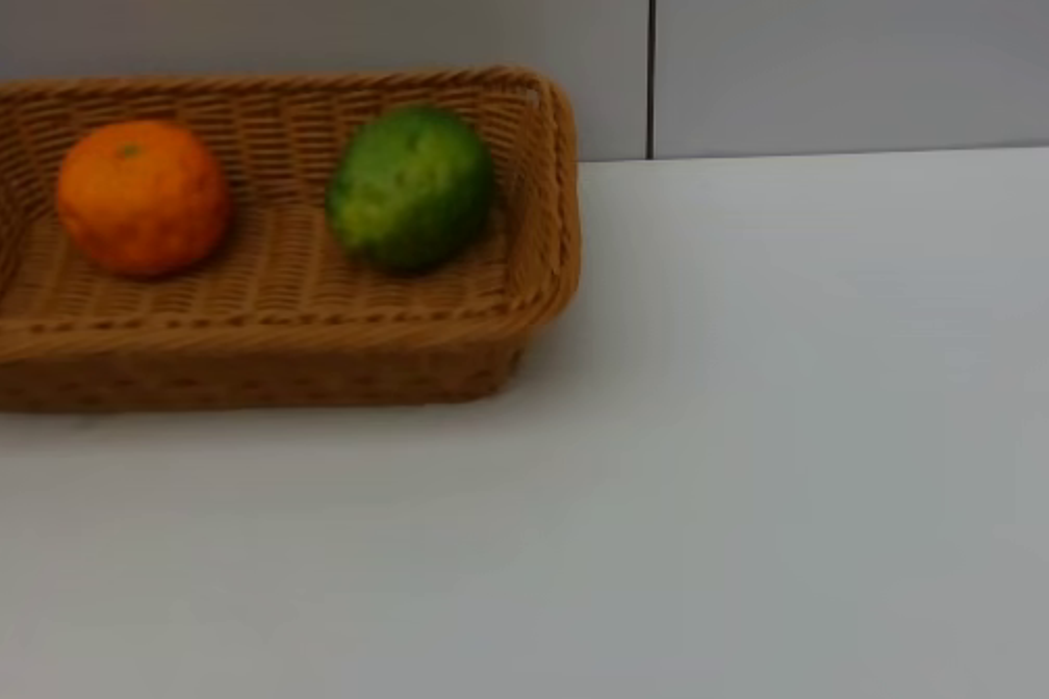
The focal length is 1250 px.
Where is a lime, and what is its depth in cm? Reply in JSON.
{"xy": [413, 184], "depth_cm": 55.9}
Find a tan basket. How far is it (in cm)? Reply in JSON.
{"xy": [284, 323], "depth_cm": 49.1}
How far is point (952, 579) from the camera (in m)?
0.481
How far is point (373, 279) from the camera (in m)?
0.596
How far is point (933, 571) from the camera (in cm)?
48.4
